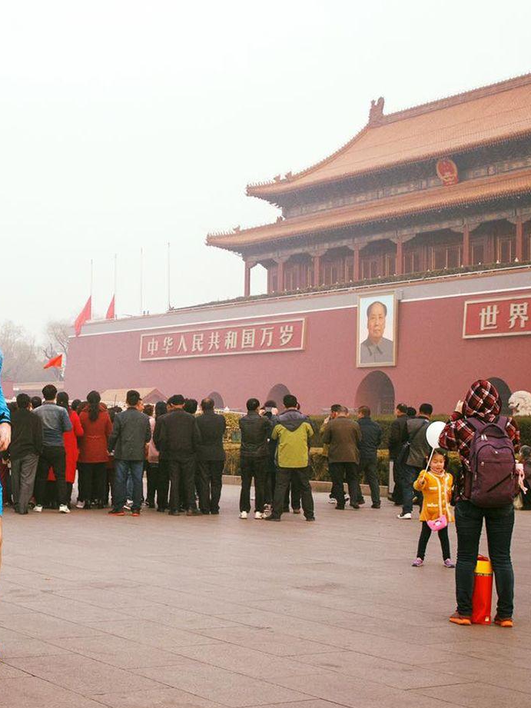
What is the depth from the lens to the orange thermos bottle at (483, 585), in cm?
606.6
